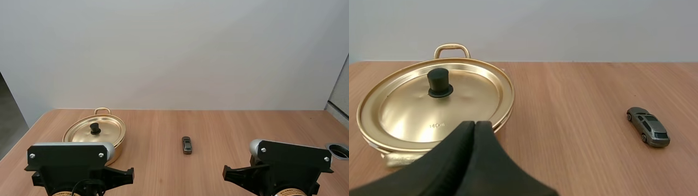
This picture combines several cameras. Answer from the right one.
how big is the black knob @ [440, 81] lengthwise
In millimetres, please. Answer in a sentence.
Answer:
The maximum extent of the black knob @ [440, 81] is roughly 32 mm.
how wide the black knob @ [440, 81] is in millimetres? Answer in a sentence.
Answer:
The breadth of the black knob @ [440, 81] is about 20 mm.
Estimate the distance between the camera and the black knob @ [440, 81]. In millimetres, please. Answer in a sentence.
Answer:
In camera coordinates, the black knob @ [440, 81] has a depth of 256 mm.
